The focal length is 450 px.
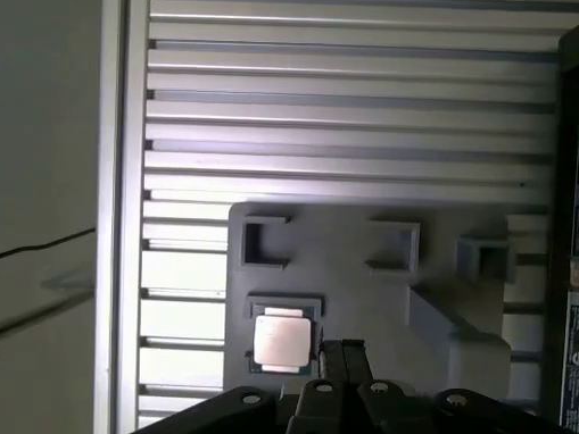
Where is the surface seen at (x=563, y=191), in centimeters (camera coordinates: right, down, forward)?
(20.5, -1.9, 32.7)

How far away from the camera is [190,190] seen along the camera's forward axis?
36.2 cm

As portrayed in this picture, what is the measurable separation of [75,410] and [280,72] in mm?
1227

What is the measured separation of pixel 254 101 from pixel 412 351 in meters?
0.233

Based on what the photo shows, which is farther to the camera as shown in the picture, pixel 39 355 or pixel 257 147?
pixel 39 355

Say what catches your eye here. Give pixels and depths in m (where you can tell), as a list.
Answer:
- cable (10,252)
- cpu (283,341): 0.338 m

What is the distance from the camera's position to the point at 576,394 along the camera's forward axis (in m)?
0.327

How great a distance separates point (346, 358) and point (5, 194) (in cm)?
134.2

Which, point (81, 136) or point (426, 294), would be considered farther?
point (81, 136)

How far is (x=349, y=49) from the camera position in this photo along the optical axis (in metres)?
0.351

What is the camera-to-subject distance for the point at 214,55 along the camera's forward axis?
1.168ft

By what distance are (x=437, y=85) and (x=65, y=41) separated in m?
1.167

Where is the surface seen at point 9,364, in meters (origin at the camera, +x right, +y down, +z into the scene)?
(-0.761, 0.401, 1.237)

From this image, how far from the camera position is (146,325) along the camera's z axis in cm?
36.6

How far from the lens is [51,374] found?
1.230 metres

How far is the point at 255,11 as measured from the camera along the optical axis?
0.353m

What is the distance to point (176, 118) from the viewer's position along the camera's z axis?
361mm
